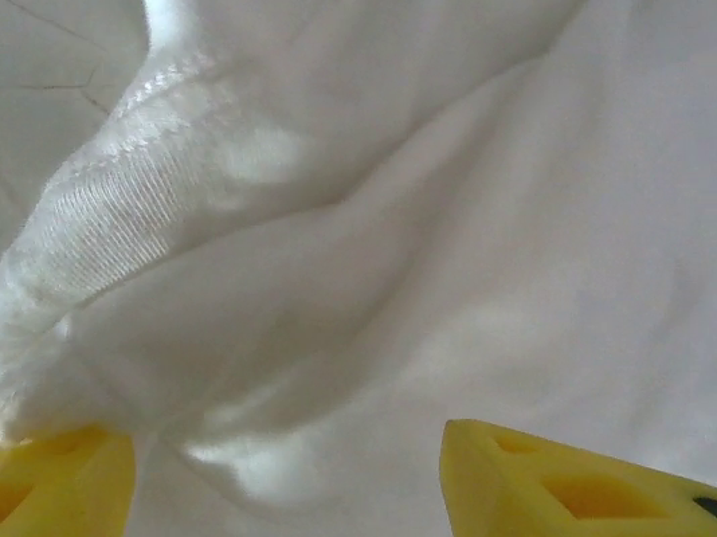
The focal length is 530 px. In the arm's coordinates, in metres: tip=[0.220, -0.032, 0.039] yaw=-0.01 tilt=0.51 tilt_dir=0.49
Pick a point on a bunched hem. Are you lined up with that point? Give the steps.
Bunched hem: pixel (117, 193)
Where the gripper would land: (242, 397)
Offset right in the image ≈ -0.023 m
Offset up in the image ≈ 0.044 m
Image right, in the arm's axes = (cos(yaw), sin(yaw)) = (cos(-0.01), sin(-0.01)) = (1.000, -0.010)
Image up, in the arm's axes = (-sin(yaw), cos(yaw)) = (0.010, 1.000)
Move = offset right * image right + offset up * image up = -0.023 * (1.000, -0.010) + 0.044 * (0.010, 1.000) = (-0.023, 0.044) m
New position = tip + move = (0.220, -0.032) + (-0.023, 0.044) = (0.197, 0.012) m
Length of the move = sqrt((-0.023)^2 + 0.044^2) = 0.050 m
Lined up (within 0.02 m)? 0.050 >= 0.02, so no
